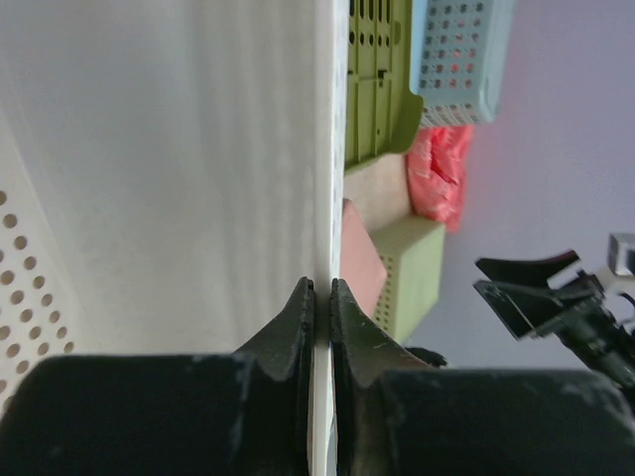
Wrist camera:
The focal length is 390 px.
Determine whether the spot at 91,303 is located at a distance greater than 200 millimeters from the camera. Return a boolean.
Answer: true
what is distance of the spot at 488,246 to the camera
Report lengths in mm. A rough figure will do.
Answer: It's 939 millimeters away.
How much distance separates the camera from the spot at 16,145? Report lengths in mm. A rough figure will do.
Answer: Roughly 204 millimeters from the viewpoint.
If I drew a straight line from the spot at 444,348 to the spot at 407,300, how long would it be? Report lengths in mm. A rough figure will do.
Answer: About 427 millimeters, straight-line.
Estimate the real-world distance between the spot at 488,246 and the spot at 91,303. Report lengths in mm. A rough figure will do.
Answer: 885 millimeters
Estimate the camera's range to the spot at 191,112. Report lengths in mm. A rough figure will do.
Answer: The camera is 194 millimeters from the spot at 191,112.
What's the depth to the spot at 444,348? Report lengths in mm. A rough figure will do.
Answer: The camera is 1057 millimeters from the spot at 444,348.
